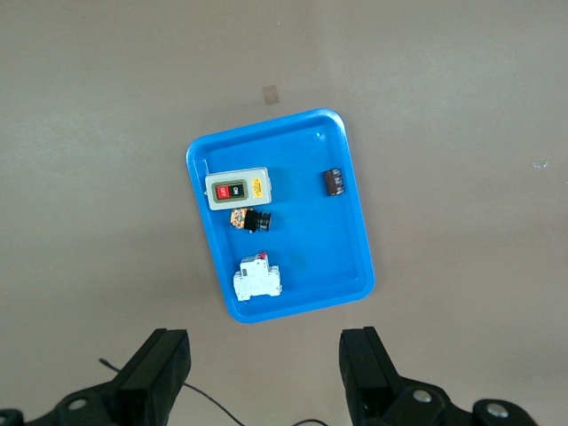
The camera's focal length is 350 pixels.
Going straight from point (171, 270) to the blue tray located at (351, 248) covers 0.326 m.
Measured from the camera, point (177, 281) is 0.628 m away.
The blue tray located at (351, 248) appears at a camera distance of 0.614 m.
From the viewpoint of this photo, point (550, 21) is 0.548 m away.
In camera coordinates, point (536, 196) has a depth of 0.597 m.
